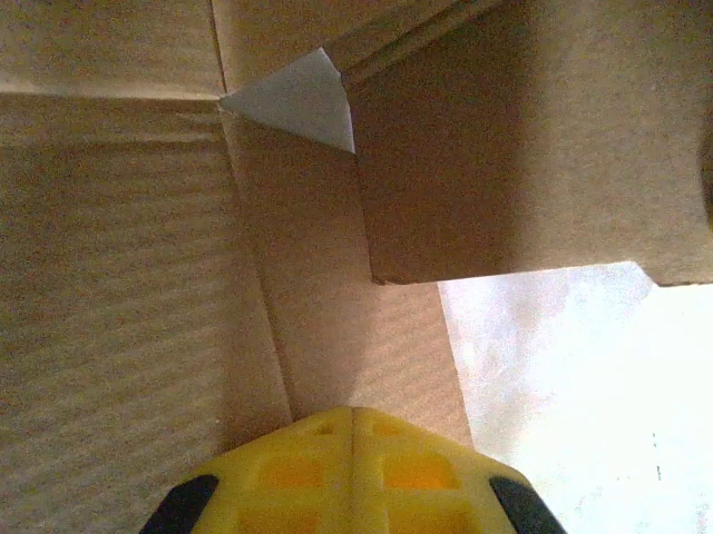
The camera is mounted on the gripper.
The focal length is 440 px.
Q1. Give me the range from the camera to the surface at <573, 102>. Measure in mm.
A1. 62mm

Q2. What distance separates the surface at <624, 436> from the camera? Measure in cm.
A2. 16.5cm

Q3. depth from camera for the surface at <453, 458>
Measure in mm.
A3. 69mm

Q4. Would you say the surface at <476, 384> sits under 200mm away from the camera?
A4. Yes

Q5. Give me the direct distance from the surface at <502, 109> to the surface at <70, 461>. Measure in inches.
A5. 3.6in

